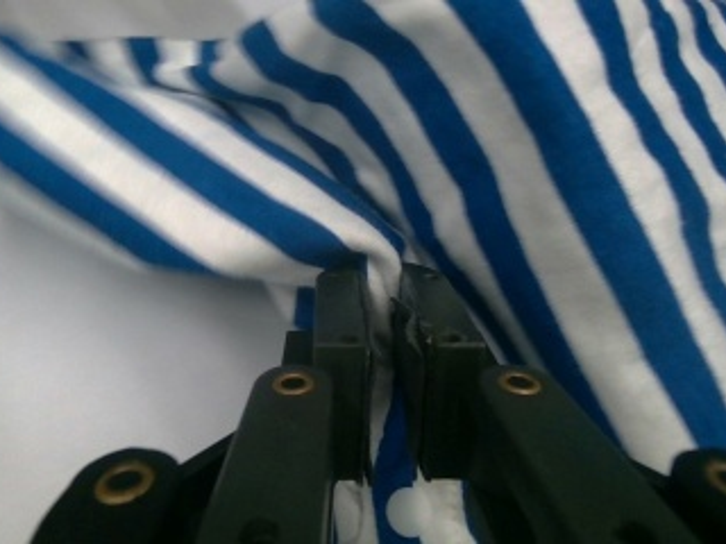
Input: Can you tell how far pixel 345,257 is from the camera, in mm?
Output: 95 millimeters
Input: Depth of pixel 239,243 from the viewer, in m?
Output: 0.090 meters
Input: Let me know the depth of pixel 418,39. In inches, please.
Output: 3.4 inches
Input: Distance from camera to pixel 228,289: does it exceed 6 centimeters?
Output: yes
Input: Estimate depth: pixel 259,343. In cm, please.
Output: 10.5 centimeters
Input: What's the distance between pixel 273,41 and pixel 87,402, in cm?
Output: 8.5 centimeters
